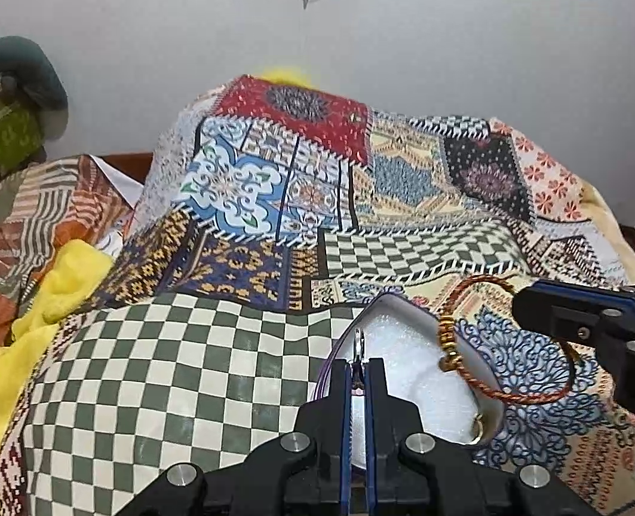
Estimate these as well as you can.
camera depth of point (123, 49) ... 105.1 cm
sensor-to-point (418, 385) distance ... 17.9 cm
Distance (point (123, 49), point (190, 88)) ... 32.5 cm
